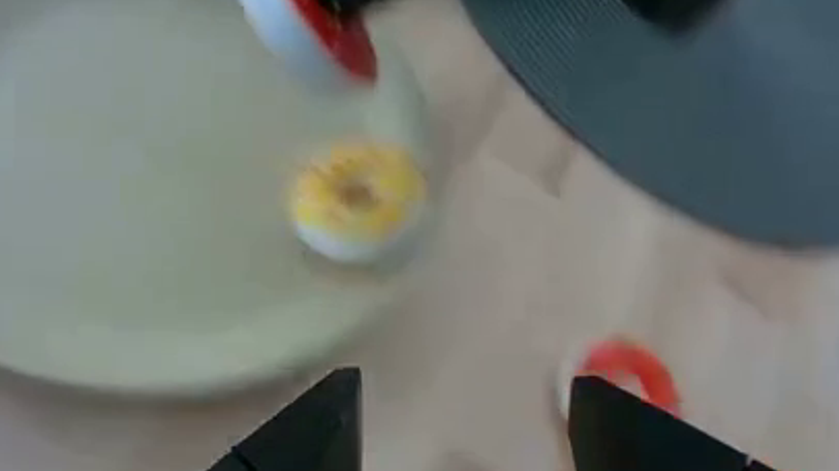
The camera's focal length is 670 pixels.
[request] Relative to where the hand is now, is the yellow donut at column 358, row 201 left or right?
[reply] Looks like left.
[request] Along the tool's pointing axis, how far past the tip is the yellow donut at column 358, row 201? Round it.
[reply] Close to 5 in.
